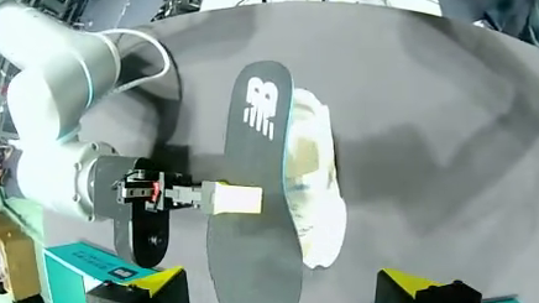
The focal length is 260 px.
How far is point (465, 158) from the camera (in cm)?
42.5
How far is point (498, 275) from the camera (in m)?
0.402
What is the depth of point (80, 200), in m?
0.215
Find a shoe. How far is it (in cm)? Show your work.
Location: (318, 209)
Opposite edges: (295, 89), (327, 266)
Span in pixels = √((327 - 295)² + (266 - 89)²) = 180 px
True span ≈ 27.6 cm
Depth = focal length · true span / span in pixels = 260 · 27.6 / 180 = 39.9 cm
